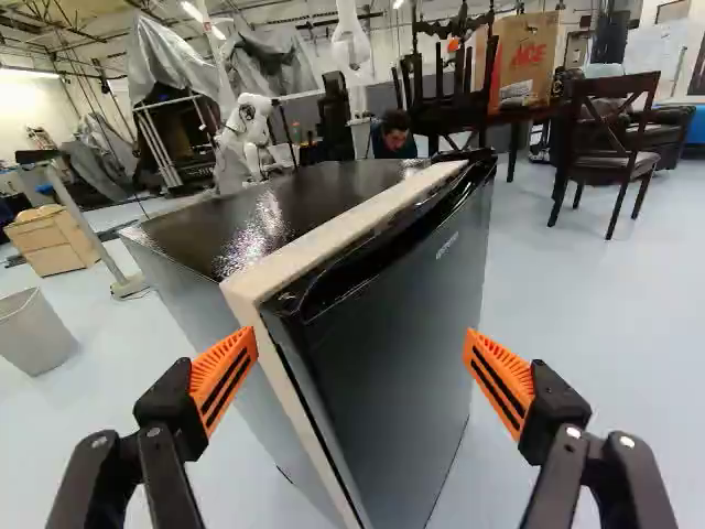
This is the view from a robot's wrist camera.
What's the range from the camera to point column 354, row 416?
25.4 cm
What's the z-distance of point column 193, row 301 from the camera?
29.3 cm
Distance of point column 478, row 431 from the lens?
84.4 cm
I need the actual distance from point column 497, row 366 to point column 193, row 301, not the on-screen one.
30.3 cm
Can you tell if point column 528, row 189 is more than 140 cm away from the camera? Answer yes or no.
yes
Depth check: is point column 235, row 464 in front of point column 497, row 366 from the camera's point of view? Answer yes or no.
no
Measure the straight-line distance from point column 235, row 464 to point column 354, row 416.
88.7 cm
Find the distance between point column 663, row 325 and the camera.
105.7 cm
